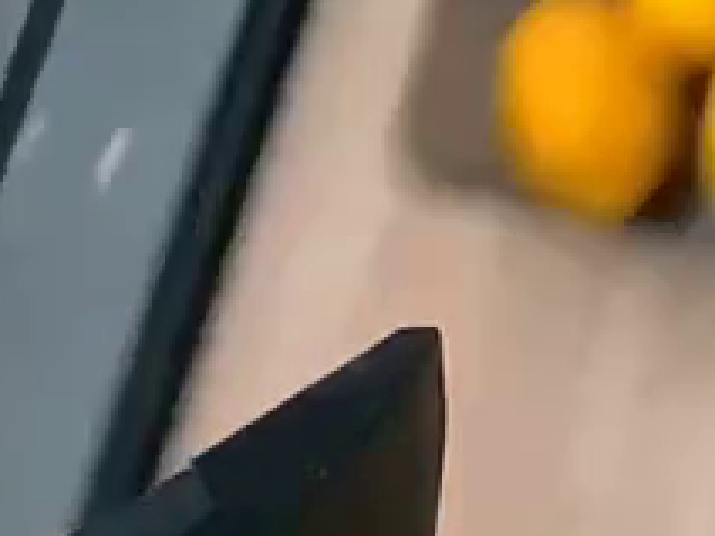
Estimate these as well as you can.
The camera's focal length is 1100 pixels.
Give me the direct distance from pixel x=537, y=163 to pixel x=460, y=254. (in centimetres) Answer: About 7.6 cm apart.
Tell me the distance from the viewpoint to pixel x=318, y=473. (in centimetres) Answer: Estimated at 7.7 cm.
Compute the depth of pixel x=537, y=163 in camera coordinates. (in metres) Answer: It's about 0.340 m away.
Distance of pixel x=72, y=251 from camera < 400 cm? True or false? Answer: true
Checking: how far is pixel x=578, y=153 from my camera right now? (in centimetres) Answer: About 33.2 cm.
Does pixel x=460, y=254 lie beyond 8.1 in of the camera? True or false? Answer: true
